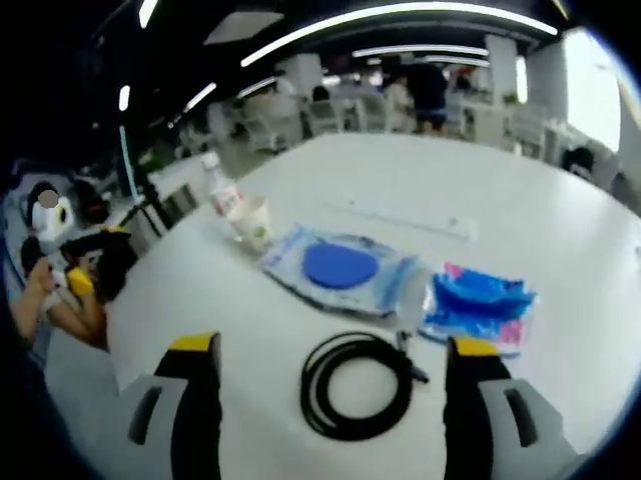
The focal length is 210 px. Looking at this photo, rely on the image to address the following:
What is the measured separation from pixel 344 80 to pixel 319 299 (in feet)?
12.215

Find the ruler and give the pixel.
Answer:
(406, 215)

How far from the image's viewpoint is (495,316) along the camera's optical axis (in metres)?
0.170

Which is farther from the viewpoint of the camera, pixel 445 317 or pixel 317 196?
pixel 317 196

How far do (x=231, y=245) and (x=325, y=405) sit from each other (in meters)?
0.341

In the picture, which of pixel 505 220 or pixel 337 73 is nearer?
pixel 505 220

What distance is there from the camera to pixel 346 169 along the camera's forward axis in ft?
1.843

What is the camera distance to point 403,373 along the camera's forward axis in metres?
0.162

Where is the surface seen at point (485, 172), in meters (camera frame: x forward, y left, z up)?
(0.431, -0.413, 0.190)

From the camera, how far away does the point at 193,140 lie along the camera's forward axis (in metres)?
3.886

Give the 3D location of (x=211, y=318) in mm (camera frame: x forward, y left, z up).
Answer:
(264, 172, -110)

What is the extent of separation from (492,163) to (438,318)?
566 millimetres

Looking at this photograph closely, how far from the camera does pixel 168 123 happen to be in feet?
10.592

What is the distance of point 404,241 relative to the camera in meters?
0.308

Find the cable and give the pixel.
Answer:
(357, 386)

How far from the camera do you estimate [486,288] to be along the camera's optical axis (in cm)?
20.6

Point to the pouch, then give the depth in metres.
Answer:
[340,269], 0.276 metres

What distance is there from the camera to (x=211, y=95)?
356.9 centimetres

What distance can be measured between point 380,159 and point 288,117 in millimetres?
2916

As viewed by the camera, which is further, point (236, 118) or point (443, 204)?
point (236, 118)
